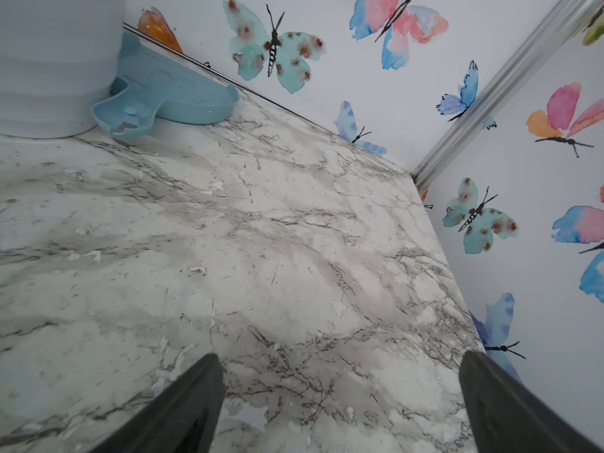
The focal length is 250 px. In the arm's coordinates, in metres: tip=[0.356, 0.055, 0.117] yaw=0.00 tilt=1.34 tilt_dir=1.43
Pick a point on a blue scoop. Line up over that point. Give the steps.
Blue scoop: pixel (195, 107)
Where the gripper would land: (253, 429)
Error right in the image ≈ -0.136 m
Error up in the image ≈ 0.241 m
Image right, in the arm's axes = (cos(yaw), sin(yaw)) = (cos(0.00), sin(0.00)) = (1.000, 0.000)
Image up, in the arm's axes = (-sin(yaw), cos(yaw)) = (0.000, 1.000)
Move = error right · image right + error up · image up = -0.136 · (1.000, 0.000) + 0.241 · (0.000, 1.000) = (-0.136, 0.241) m
Goal = tip + move = (0.356, 0.055) + (-0.136, 0.241) = (0.220, 0.296) m
Distance to move = √((-0.136)² + 0.241²) = 0.277 m
Lined up before the move (within 0.02 m)? 0.277 ≥ 0.02, so no
